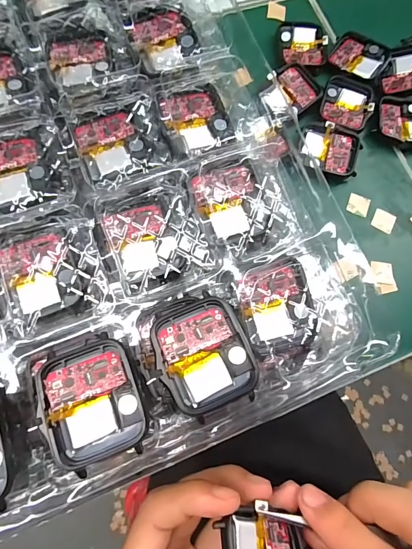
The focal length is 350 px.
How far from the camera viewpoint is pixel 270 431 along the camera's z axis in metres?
0.294

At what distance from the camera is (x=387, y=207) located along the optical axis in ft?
0.837

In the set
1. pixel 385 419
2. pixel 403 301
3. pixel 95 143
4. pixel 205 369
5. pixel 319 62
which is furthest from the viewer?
pixel 385 419

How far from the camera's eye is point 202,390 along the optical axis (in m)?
0.145

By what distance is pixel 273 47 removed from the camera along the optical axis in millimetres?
282

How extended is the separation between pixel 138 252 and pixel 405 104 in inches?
9.50

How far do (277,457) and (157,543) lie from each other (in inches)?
5.90

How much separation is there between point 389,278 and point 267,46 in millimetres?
207

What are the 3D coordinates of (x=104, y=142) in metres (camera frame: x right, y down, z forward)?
(-0.054, -0.070, 0.185)

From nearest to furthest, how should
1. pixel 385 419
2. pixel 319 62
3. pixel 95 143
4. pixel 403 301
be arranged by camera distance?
pixel 95 143 → pixel 403 301 → pixel 319 62 → pixel 385 419

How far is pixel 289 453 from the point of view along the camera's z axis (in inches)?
11.23

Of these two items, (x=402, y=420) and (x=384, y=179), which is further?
(x=402, y=420)

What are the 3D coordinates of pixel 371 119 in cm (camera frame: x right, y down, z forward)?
(12.3, -11.6, 26.0)

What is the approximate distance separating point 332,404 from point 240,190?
235mm

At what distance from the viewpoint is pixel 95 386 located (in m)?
0.141

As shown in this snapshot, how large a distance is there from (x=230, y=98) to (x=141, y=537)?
0.228 metres

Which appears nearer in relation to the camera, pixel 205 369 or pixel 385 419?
pixel 205 369

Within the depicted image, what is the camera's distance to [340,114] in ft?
0.860

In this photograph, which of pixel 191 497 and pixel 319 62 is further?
pixel 319 62

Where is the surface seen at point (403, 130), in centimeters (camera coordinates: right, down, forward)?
(14.9, -10.9, 26.3)

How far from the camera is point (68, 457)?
135mm

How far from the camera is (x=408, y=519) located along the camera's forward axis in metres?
0.146

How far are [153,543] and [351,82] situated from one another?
1.065 feet
